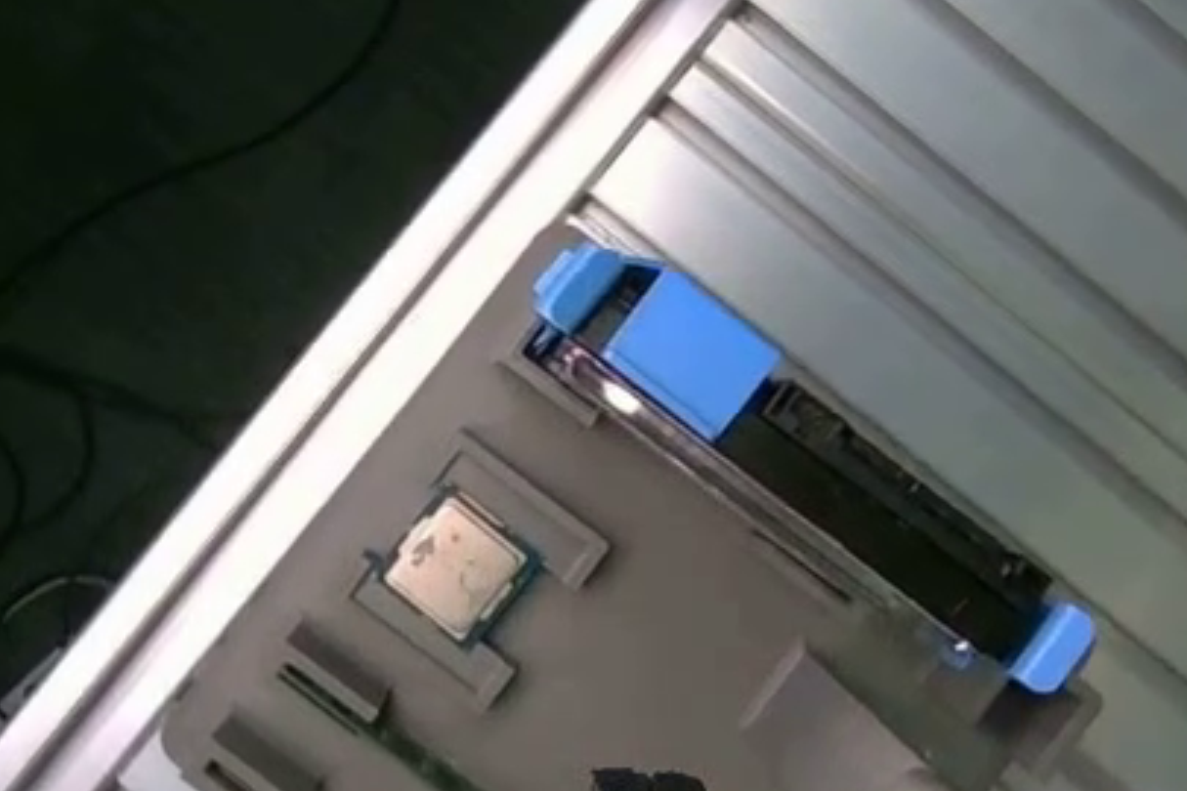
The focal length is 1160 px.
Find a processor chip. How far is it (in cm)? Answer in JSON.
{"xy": [455, 569], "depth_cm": 34.5}
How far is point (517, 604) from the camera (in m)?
0.357
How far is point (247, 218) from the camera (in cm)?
116.7
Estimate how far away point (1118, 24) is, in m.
0.366
